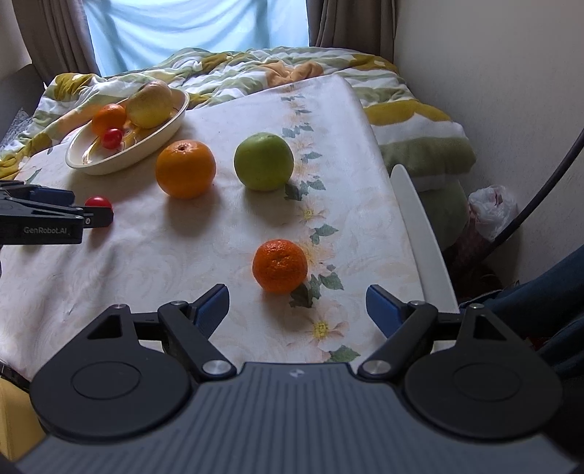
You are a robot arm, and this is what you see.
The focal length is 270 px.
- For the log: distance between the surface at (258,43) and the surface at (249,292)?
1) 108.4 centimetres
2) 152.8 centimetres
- 2) 152.8 centimetres
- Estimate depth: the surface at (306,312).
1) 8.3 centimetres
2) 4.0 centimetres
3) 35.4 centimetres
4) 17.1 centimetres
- 4) 17.1 centimetres
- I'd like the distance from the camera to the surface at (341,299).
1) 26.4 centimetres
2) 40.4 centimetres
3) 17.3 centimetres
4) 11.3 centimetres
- 3) 17.3 centimetres
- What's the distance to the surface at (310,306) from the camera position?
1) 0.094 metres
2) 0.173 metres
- 2) 0.173 metres
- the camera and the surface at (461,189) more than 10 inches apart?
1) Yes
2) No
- 1) Yes
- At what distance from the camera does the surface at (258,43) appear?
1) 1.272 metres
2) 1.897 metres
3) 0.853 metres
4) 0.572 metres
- 1) 1.272 metres
